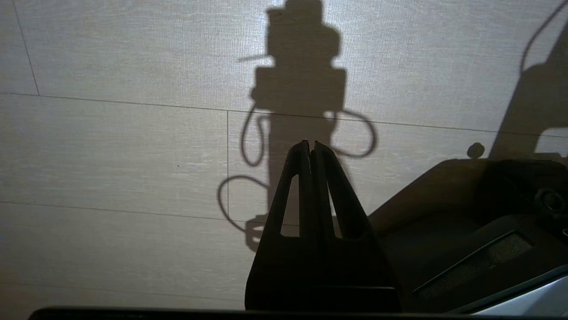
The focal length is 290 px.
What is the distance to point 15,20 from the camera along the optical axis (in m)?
0.393

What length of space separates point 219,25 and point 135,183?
11.54 inches

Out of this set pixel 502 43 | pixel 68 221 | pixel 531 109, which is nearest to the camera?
pixel 502 43

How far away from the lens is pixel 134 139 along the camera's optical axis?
45.5 centimetres

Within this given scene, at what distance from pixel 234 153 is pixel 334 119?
163 mm

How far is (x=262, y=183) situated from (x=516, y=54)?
40.7 centimetres

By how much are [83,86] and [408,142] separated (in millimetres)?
498

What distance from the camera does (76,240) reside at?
546 millimetres

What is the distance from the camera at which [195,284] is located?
57.7 centimetres

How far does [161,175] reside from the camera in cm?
47.9

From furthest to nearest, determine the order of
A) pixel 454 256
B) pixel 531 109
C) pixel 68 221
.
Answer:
pixel 68 221 → pixel 531 109 → pixel 454 256

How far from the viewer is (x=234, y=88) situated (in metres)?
0.419

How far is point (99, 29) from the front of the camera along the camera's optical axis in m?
0.392

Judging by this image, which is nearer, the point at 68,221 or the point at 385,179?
the point at 385,179

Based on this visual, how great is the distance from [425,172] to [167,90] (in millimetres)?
421

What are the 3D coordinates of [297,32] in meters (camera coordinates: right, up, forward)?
(0.018, 0.176, 0.387)

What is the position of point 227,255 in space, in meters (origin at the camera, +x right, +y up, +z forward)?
(-0.106, -0.174, 0.543)

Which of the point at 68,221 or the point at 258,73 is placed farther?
the point at 68,221

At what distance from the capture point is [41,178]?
49.4 centimetres

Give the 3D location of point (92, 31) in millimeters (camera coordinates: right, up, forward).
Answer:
(-263, 182, 393)

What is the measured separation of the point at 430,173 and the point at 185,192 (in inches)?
16.00

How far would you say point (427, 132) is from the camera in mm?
437

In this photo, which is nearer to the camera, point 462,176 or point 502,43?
point 502,43
